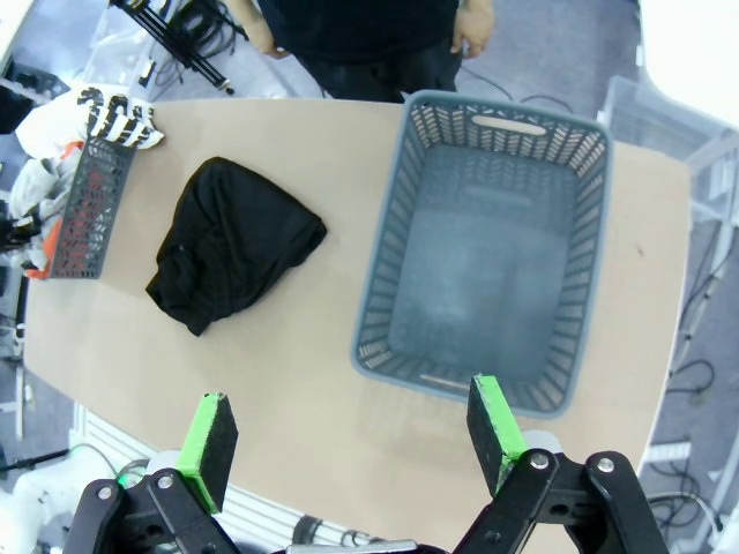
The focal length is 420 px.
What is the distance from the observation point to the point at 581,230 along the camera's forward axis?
0.434m

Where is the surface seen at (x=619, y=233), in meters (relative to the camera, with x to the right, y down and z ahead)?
(0.315, -0.070, 0.464)

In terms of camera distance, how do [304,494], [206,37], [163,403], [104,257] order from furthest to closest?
[206,37] > [104,257] > [163,403] > [304,494]

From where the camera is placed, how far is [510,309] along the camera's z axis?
0.493m

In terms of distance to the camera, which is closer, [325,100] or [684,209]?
[684,209]

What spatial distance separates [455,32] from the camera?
0.656 meters

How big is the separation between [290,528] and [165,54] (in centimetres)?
217.1

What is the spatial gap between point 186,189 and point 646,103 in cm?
144.4

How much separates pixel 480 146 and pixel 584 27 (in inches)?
54.44

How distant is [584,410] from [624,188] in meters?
0.288

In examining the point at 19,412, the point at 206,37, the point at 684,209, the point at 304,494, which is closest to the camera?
the point at 684,209

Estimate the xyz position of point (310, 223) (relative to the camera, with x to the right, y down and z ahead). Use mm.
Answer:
(-77, -85, 534)

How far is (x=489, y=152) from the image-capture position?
50.7 centimetres

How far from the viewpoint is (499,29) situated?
1.375 metres

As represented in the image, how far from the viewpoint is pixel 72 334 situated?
26.80 inches

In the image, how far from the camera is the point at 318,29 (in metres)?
0.589

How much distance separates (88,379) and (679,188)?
1.025 meters

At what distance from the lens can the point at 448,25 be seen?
2.046 ft

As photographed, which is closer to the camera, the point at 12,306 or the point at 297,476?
the point at 297,476

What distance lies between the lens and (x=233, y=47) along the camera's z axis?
1654 millimetres

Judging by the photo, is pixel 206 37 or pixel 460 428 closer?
pixel 460 428

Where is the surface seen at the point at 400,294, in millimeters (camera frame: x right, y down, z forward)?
(38, 7, 526)

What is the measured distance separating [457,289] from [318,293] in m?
0.184
